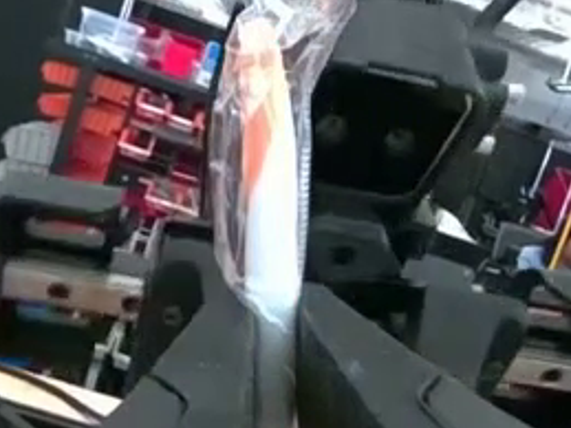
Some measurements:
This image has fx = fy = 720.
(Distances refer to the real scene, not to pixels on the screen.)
[request] For the log: distance between the spot at column 514, row 307 and the spot at column 76, row 166? No need to be exact. Don't use digits.
[reply] Two hundred forty-six centimetres
[request] Distance of the spot at column 369, row 398 from the lens? No need to be exact. Don't use digits.
[reply] Seven centimetres
[request] Compute the depth of the spot at column 38, row 115 in camera coordinates. No need to be exact. Don't use digits.
[reply] Two hundred sixty-four centimetres
[request] How far is it from the spot at column 497, row 418 over to the spot at column 111, row 120? No need to be exact. Don't use digits.
[reply] Two hundred fifty-one centimetres
[request] Check whether the distance from the camera to the spot at column 111, row 120 is below 200 centimetres.
[reply] No
